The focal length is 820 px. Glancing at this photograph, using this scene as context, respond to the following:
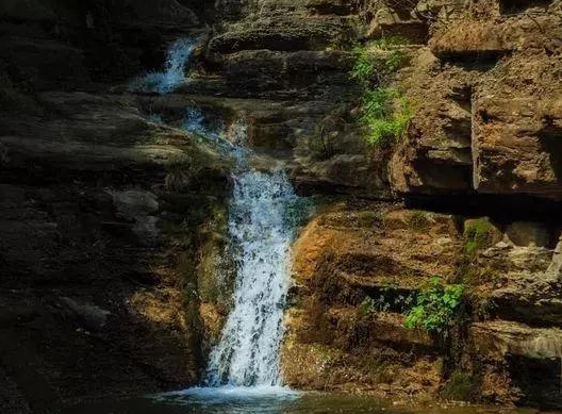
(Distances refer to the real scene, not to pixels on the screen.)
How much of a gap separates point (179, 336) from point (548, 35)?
7.58 meters

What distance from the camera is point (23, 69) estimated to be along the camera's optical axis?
774 inches

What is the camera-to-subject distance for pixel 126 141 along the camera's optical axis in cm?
1683

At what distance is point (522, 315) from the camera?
465 inches

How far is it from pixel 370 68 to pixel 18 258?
8366 millimetres

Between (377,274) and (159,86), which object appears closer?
(377,274)

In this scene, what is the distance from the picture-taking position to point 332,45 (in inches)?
821

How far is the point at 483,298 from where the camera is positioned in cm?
1241

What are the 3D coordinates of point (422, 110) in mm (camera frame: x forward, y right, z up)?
(13778, 2368, 1624)

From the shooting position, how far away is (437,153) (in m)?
13.5

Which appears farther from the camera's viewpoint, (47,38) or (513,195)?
(47,38)

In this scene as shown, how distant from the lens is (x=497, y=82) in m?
12.3

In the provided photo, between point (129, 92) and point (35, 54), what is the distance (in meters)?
2.67

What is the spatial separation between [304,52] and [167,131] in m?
4.49

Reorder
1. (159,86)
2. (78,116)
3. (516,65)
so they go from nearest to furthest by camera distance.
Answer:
(516,65), (78,116), (159,86)

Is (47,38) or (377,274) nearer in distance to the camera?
(377,274)

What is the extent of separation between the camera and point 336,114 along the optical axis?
1785 cm

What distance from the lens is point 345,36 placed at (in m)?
20.9

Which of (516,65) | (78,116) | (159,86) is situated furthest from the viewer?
(159,86)

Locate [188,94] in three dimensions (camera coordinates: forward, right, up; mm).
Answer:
(20208, -2265, 2773)

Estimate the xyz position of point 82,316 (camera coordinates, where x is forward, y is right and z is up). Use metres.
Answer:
(13.44, -3.28, -1.81)

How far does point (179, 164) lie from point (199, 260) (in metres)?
2.25

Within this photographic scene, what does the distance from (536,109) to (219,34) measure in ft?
39.5
